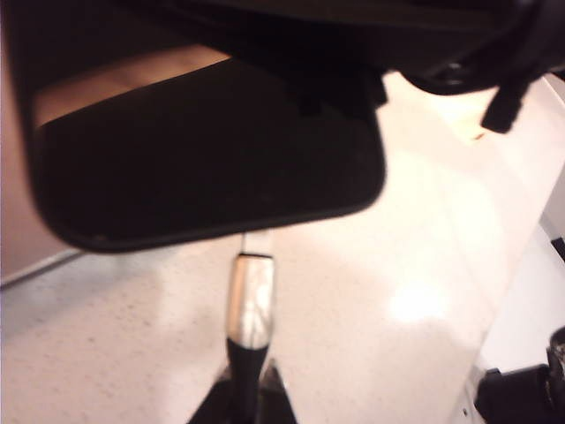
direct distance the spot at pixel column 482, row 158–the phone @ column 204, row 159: 53.4 cm.
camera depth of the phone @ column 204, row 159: 8.1 cm.
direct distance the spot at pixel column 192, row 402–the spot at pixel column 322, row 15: 16.5 cm.
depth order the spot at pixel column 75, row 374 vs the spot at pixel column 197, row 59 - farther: The spot at pixel column 75, row 374.
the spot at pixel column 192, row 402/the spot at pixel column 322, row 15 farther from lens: The spot at pixel column 192, row 402.
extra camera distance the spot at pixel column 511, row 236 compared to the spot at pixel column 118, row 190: 39.9 cm.
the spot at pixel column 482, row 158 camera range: 53.5 cm.
